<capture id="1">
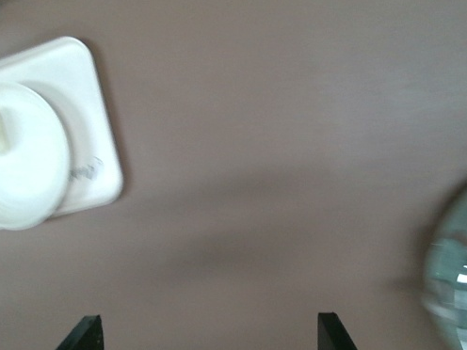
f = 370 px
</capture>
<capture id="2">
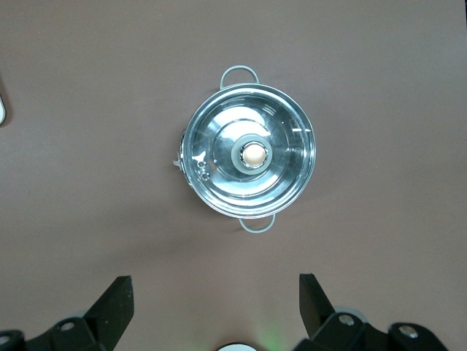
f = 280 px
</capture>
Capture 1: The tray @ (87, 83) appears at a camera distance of nineteen inches.
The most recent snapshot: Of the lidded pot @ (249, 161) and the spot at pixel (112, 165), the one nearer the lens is the lidded pot @ (249, 161).
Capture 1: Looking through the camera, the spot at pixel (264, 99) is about seventeen inches away.
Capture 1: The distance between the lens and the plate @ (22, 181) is twenty inches.
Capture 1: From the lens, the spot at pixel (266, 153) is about seventeen inches away.
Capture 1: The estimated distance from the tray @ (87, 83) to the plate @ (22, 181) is seven inches.
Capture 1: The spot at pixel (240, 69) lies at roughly seventeen inches from the camera.
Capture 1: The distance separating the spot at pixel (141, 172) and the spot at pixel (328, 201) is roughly nine inches.
